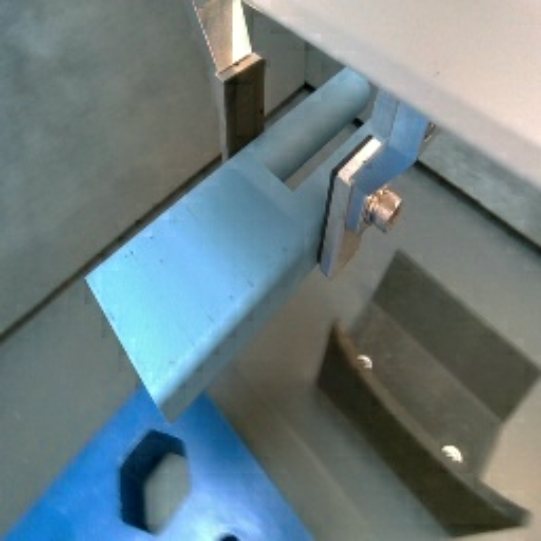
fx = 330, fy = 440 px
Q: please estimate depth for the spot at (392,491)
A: Roughly 23.2 cm
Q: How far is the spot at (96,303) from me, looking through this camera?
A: Roughly 30.0 cm
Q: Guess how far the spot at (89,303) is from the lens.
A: Roughly 30.0 cm
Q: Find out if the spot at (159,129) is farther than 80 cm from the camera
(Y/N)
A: N
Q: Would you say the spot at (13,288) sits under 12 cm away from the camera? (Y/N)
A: N
